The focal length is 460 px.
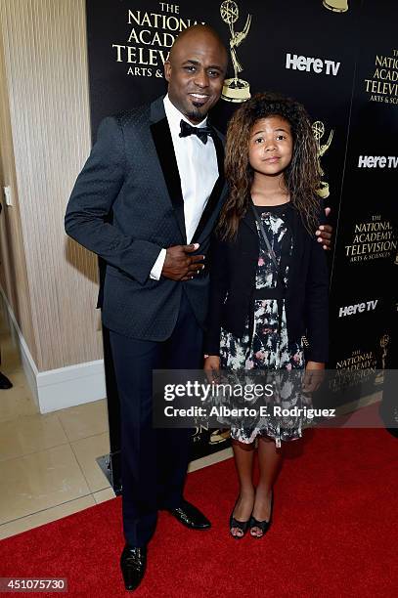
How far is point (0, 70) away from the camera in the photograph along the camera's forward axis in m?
2.63

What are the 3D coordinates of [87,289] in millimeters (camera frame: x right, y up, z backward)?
(-706, 59, -2918)

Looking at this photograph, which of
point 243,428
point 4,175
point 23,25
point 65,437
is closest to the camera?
point 243,428

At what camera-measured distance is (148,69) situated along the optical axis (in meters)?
1.82

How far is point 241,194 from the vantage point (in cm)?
166

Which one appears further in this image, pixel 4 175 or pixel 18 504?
pixel 4 175

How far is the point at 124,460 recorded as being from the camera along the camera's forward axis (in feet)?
5.99

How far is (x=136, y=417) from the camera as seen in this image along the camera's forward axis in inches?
68.8

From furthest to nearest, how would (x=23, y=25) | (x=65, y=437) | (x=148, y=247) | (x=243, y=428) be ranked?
1. (x=65, y=437)
2. (x=23, y=25)
3. (x=243, y=428)
4. (x=148, y=247)

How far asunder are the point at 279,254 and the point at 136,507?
44.9 inches

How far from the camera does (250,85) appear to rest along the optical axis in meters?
2.07

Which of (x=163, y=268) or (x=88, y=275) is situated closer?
(x=163, y=268)

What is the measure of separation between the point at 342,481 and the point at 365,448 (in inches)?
13.7

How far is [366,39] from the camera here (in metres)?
2.36

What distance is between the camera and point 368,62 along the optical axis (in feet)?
7.88

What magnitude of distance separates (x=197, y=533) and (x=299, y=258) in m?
1.29

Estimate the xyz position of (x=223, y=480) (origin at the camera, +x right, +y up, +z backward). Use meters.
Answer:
(0.13, -0.94, -2.39)

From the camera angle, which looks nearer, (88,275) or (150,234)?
(150,234)

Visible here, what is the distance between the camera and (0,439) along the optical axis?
269 cm

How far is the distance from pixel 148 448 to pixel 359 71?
2.12 m

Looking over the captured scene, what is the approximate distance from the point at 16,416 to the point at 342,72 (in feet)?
8.96

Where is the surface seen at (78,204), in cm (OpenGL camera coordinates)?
(-39, 31, -150)

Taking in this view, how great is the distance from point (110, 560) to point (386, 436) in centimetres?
175
